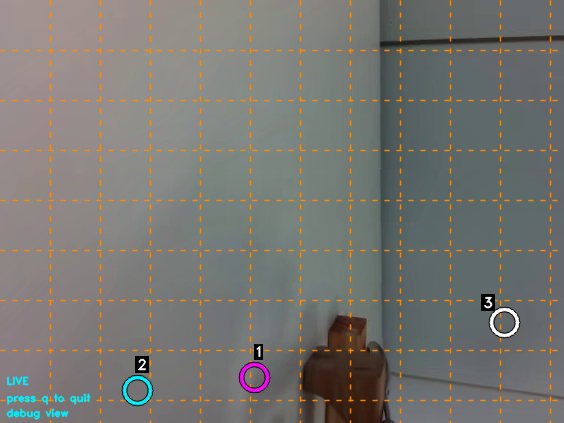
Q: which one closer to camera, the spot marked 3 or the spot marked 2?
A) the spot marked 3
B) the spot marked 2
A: B
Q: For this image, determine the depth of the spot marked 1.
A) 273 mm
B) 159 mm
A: B
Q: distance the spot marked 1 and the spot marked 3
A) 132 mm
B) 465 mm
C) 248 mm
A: B
